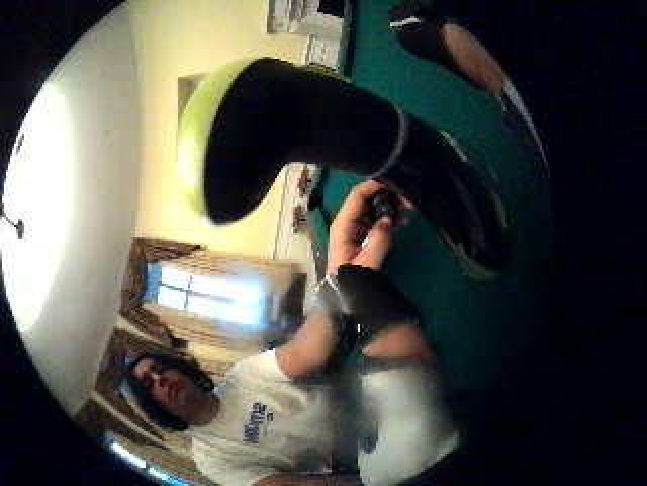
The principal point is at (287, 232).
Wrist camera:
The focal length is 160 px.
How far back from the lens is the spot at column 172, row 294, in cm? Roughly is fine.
231 cm.
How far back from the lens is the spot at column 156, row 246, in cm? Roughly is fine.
216 cm.
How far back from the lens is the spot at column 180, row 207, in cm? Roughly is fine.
235 cm.
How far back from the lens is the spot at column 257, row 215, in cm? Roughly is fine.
245 cm.
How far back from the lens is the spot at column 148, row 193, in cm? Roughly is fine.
221 cm.
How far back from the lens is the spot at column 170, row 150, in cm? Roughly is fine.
209 cm.
